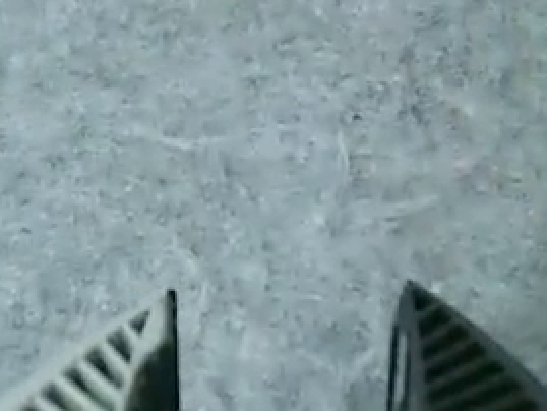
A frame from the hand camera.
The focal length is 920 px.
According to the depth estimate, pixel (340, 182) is 8.5in from the camera.
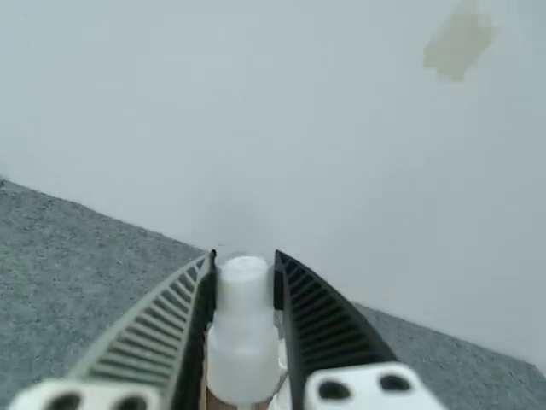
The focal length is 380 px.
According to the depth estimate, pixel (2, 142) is 19.5in from the camera.
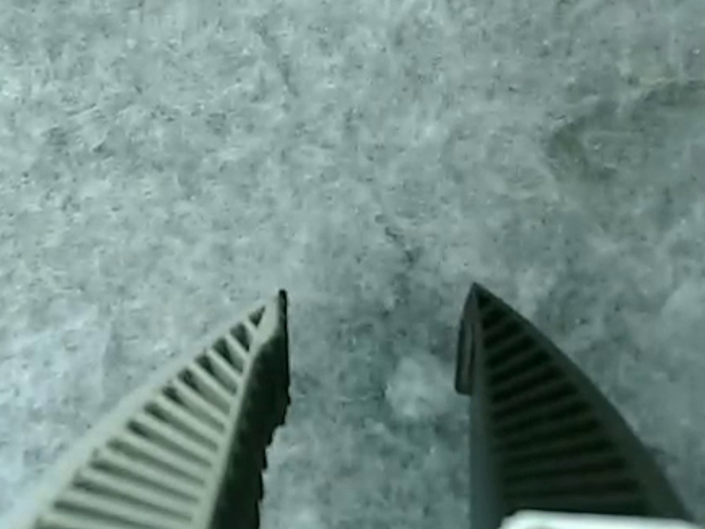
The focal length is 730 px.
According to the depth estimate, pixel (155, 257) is 5.8in from the camera.
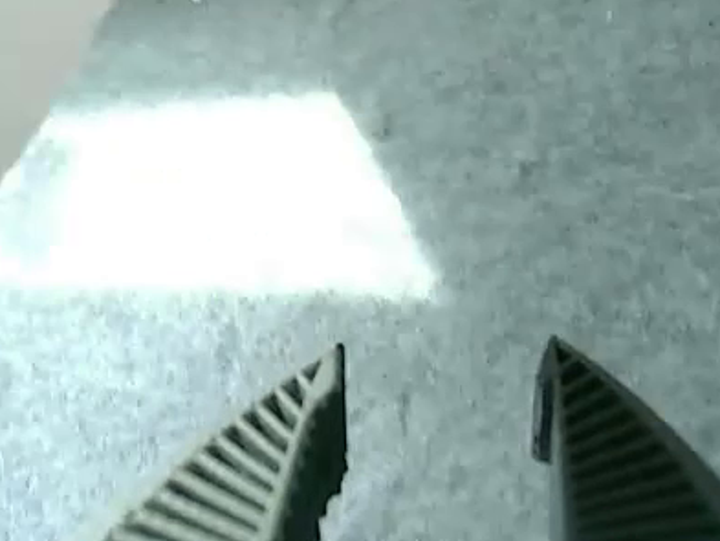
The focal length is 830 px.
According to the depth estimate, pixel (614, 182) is 10.7in from the camera.
